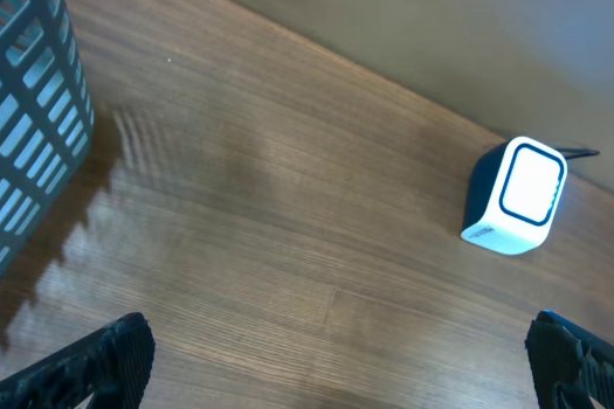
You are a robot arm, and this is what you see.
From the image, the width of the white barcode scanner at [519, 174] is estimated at 10.1 centimeters.
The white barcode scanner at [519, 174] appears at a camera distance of 42.6 centimeters.
